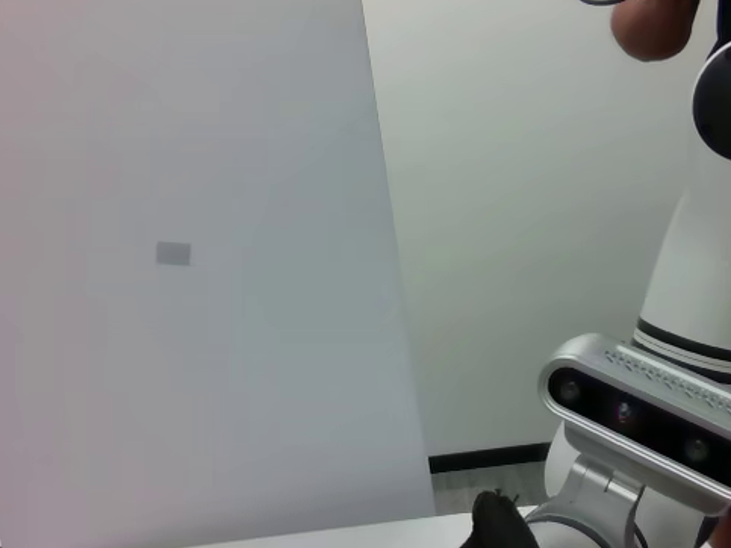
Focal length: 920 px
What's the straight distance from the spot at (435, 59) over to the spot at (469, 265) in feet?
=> 1.9 feet.
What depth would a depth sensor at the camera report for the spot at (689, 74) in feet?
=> 8.5 feet.
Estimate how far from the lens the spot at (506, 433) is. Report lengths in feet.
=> 9.3 feet.
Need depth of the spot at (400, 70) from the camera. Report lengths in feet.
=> 8.2 feet.
